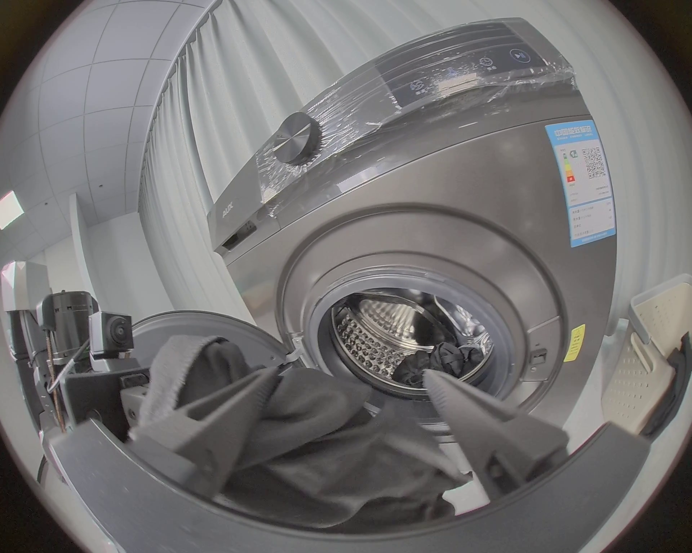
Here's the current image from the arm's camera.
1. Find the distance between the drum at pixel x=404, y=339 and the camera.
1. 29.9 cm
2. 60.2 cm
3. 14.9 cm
2. 60.2 cm
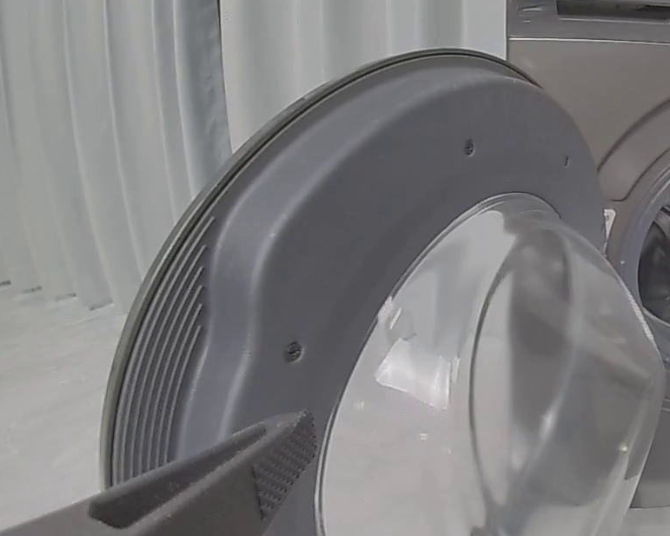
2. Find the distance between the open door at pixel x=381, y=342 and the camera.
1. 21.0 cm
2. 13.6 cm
1. 21.0 cm
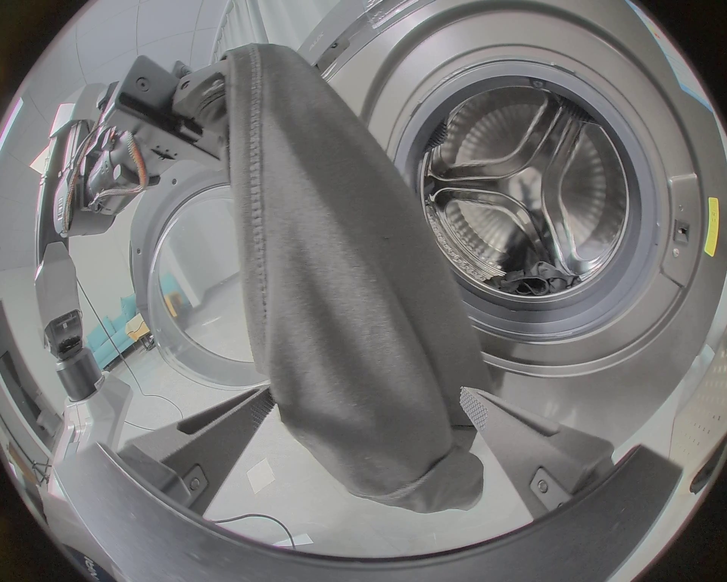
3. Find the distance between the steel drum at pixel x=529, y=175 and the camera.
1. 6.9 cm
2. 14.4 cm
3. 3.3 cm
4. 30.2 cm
4. 30.2 cm
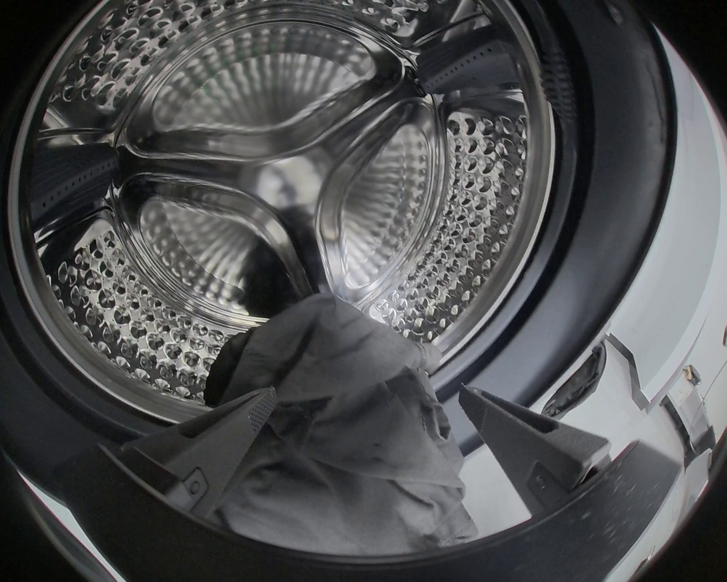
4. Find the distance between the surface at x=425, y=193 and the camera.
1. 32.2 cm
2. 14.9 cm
1. 32.2 cm
